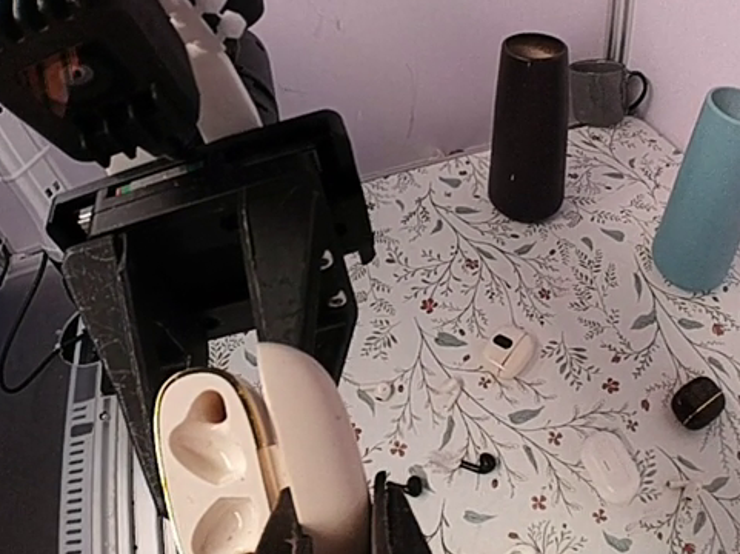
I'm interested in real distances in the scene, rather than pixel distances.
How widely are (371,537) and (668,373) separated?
0.482 meters

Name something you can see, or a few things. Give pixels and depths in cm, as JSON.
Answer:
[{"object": "open lid", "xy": [322, 465], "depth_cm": 8.6}, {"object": "black cylinder", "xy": [530, 128], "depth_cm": 52.6}, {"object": "mug", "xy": [596, 90], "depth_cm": 70.4}, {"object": "black pebble case", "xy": [699, 402], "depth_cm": 40.7}, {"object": "teal vase", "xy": [711, 190], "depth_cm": 42.4}]

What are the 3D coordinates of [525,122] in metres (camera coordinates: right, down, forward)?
(0.166, -0.161, 0.523)

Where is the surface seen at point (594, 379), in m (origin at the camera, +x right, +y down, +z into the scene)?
(0.216, 0.100, 0.469)

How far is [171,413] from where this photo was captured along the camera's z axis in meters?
0.102

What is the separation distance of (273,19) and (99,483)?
559 mm

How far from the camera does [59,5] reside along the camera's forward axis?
68mm

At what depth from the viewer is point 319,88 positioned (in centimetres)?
66.5

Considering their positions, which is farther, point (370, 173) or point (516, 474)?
point (370, 173)

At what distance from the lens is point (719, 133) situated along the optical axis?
388mm

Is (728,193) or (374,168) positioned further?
(374,168)

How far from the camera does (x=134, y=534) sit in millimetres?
410

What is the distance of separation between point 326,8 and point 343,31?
0.129 feet

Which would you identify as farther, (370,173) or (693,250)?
(370,173)

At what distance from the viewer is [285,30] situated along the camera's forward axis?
1.950ft

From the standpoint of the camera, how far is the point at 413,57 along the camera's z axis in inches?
26.33

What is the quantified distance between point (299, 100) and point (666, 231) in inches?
19.10

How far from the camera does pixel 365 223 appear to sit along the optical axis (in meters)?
0.177
